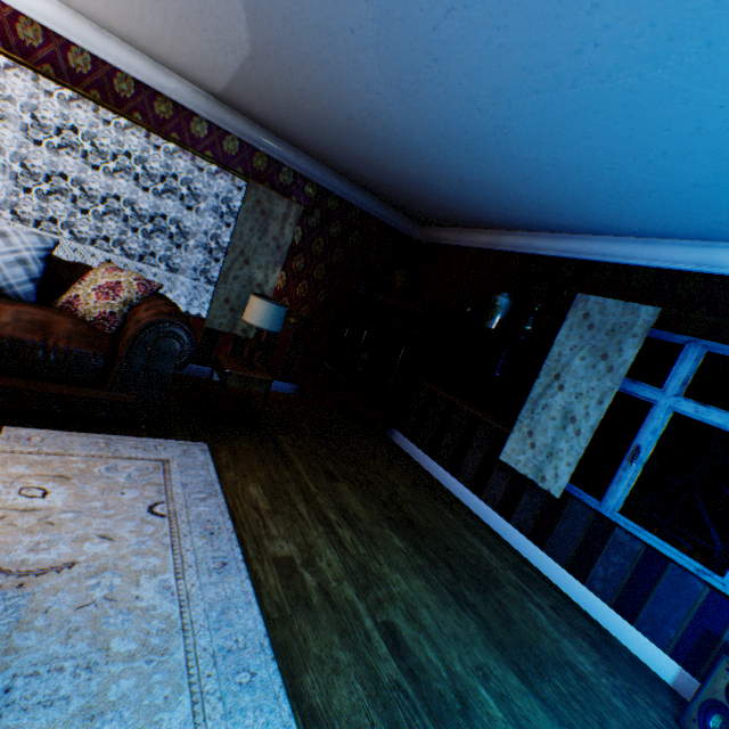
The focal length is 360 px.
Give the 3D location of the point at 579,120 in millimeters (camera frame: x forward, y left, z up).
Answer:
(2152, -1268, 1443)

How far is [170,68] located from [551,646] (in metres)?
6.04

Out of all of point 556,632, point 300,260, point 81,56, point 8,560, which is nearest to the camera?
point 8,560

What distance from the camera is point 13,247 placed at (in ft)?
10.1

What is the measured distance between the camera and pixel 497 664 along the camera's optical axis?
7.38 ft

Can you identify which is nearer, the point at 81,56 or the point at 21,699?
the point at 21,699

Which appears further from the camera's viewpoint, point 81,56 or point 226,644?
point 81,56

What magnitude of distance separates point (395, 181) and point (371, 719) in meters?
4.65

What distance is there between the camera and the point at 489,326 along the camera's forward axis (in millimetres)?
4242

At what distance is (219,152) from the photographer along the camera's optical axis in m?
4.23

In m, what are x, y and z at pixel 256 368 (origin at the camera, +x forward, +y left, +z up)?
(4.08, 1.20, -0.04)

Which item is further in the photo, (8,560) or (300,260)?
(300,260)

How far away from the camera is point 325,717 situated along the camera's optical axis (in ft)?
5.32

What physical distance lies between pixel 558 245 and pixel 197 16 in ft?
12.4

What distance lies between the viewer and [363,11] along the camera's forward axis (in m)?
1.98

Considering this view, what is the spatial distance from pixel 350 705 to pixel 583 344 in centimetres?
336

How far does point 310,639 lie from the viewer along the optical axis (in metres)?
1.95

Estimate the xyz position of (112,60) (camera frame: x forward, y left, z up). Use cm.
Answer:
(352, 243, 293)

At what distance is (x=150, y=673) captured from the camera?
4.91 ft

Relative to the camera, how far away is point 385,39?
83.3 inches

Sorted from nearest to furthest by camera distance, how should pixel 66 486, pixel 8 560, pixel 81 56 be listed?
pixel 8 560, pixel 66 486, pixel 81 56

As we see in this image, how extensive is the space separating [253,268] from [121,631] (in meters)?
4.01

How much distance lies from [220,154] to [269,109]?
0.90 meters
